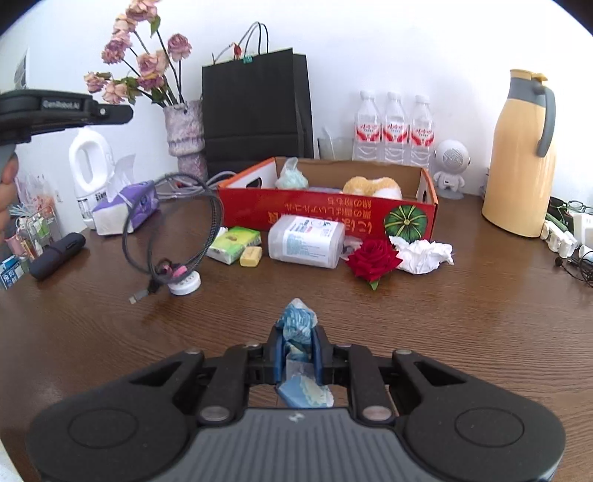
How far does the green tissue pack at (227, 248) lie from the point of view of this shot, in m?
0.350 m
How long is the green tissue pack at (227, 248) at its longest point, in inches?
2.7 in
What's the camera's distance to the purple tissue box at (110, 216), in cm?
44.3 cm
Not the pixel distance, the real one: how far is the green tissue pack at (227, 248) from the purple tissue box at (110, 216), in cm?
30.0 cm
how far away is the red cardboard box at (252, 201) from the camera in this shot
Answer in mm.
401 mm
